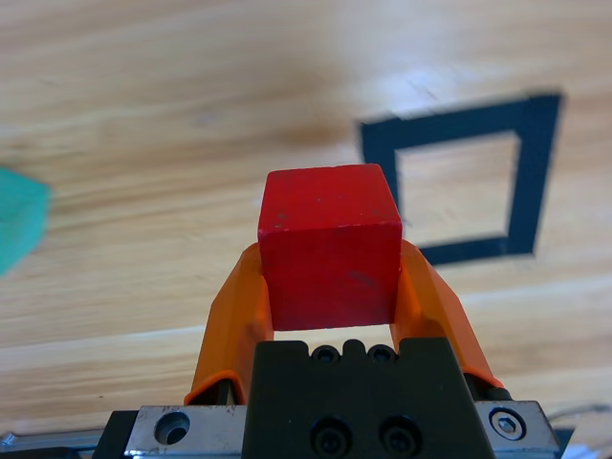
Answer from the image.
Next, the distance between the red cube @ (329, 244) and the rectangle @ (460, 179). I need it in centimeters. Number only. 13.1
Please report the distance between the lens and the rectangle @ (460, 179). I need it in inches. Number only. 8.2
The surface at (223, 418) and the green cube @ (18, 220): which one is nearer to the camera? surface at (223, 418)
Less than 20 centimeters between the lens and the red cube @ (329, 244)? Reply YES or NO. YES
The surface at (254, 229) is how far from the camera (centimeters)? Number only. 23.0
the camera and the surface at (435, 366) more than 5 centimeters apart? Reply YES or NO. YES
